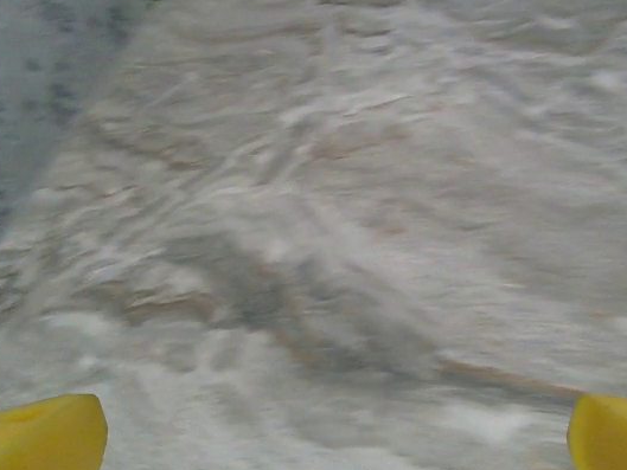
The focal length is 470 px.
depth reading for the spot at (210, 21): 40.6 cm
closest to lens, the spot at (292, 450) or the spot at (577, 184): The spot at (292, 450)
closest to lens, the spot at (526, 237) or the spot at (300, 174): The spot at (526, 237)
